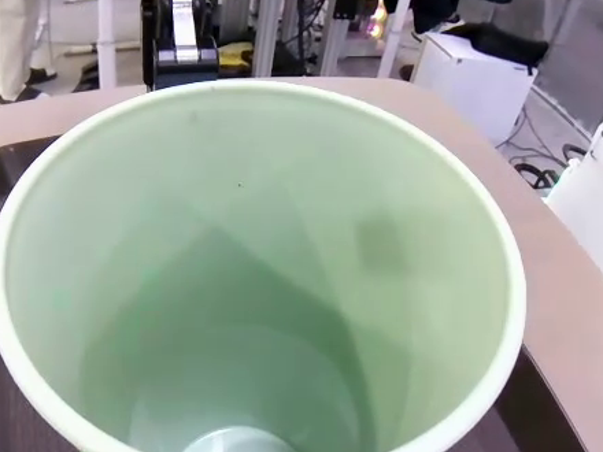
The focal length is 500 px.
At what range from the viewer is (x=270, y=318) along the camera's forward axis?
5.82 inches

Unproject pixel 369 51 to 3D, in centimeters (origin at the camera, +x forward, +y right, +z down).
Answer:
(288.4, 41.3, -106.4)

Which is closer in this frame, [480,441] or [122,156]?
[122,156]

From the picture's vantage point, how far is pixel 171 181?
117 millimetres

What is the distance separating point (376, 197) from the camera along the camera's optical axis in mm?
117

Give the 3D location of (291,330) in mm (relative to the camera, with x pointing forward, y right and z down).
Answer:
(149, -3, 32)

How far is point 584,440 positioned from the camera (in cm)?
24.0

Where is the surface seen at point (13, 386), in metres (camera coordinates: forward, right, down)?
(0.205, -0.141, 0.076)

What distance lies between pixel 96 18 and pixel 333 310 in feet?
10.592

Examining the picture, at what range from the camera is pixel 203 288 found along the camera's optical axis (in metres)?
0.138

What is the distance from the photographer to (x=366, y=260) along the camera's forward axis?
0.124m

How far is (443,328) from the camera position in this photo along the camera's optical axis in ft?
0.337

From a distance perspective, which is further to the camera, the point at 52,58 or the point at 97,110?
the point at 52,58

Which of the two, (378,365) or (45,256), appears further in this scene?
(378,365)

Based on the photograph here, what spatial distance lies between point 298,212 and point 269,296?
29 mm

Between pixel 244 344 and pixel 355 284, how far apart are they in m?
0.046

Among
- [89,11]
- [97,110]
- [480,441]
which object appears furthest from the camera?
[89,11]

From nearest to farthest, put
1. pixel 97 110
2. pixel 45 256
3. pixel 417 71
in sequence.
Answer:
pixel 45 256, pixel 97 110, pixel 417 71

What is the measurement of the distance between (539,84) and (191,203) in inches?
144.05

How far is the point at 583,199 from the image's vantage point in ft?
1.699

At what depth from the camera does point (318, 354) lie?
5.84 inches

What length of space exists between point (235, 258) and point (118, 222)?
36 millimetres

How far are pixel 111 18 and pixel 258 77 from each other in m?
0.618
